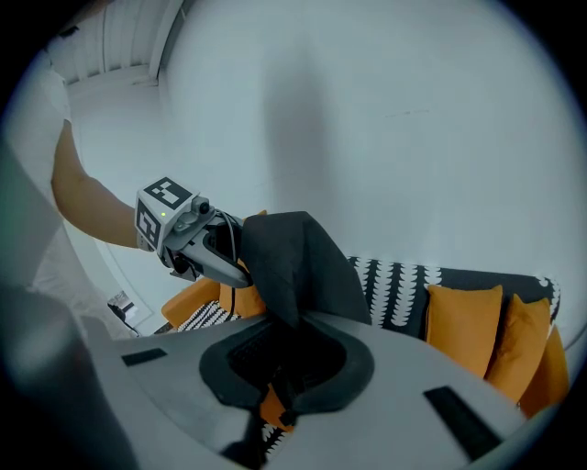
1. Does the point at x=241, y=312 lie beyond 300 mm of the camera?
yes
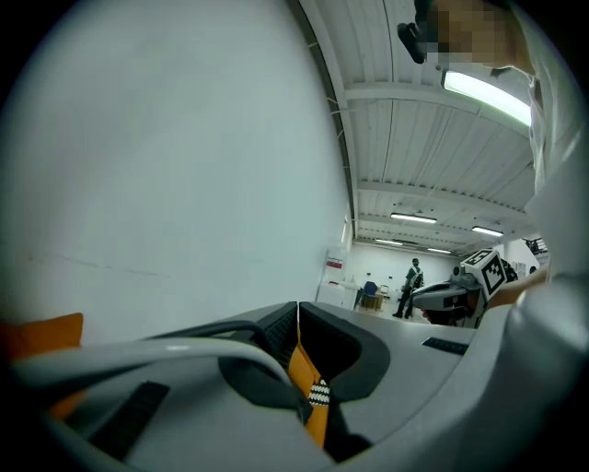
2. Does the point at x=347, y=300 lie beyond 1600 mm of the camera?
yes
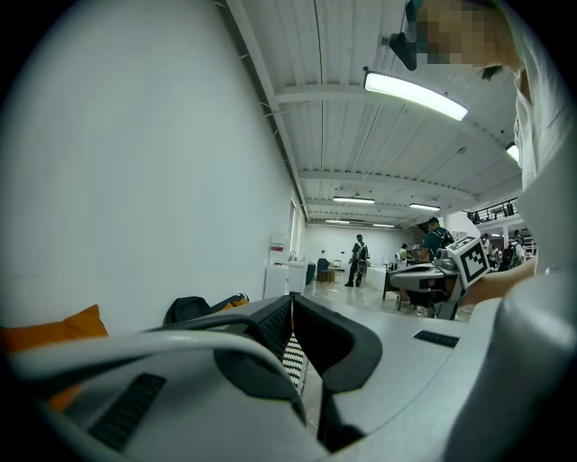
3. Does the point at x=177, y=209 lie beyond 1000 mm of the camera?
no
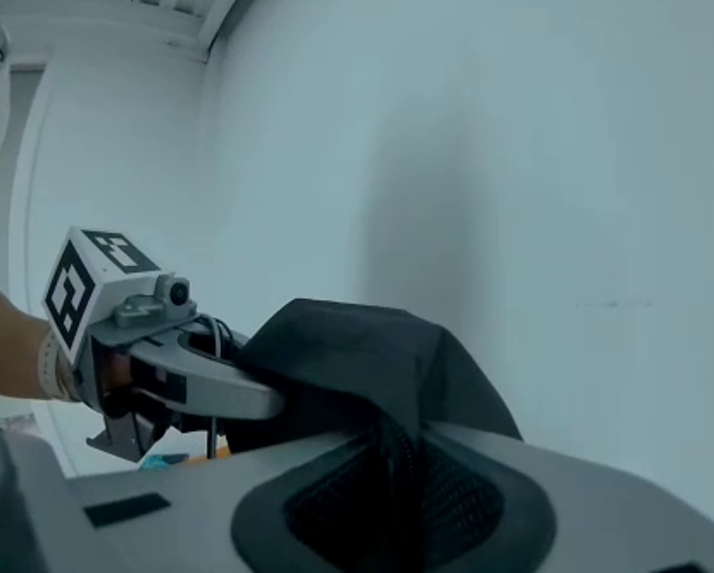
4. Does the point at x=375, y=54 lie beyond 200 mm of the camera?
yes
